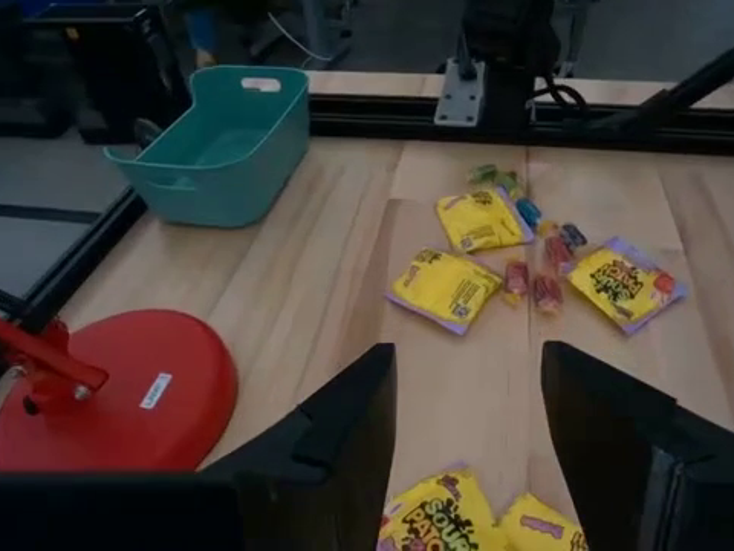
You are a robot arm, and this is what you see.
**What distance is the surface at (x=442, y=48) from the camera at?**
274.6 cm

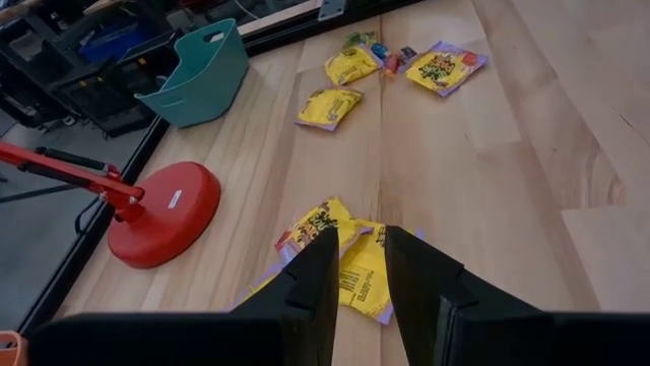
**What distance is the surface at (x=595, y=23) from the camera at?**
36.4 cm

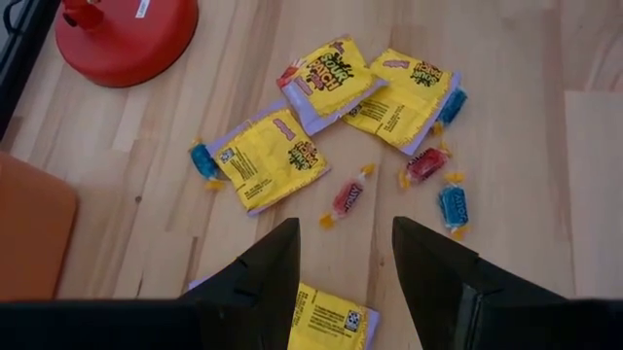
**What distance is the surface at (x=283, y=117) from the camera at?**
26.8 cm

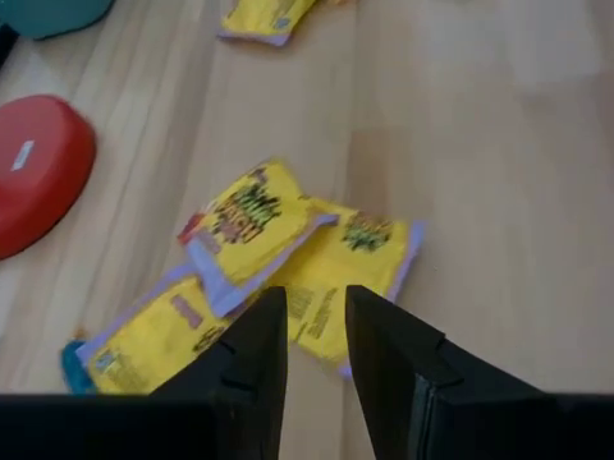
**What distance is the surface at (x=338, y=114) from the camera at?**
26.7 cm

